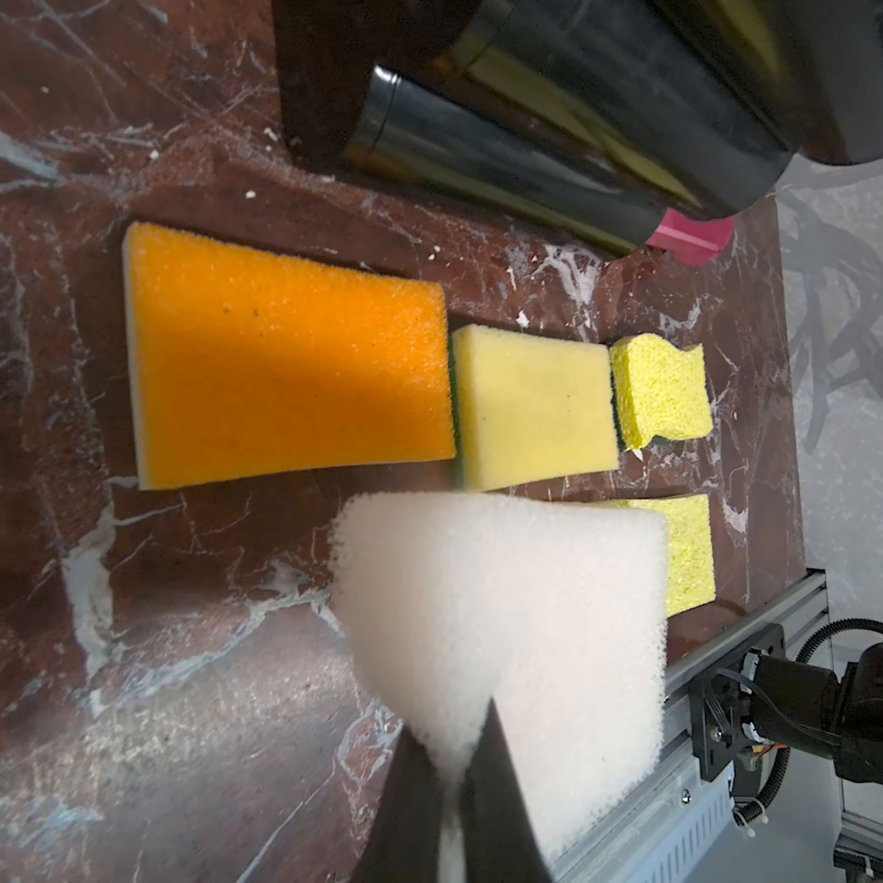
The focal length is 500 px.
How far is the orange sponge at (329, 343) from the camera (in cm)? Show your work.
True size ≈ 11.4 cm
Edges: (129, 357), (446, 335)
Size in pixels = √((446 − 129)² + (357 − 335)²) = 318 px
Distance from the camera = focal length × true size / size in pixels = 500 × 11.4 / 318 = 17.9 cm
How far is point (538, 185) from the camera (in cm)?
21.5
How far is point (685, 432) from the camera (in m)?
0.354
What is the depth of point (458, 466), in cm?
23.4
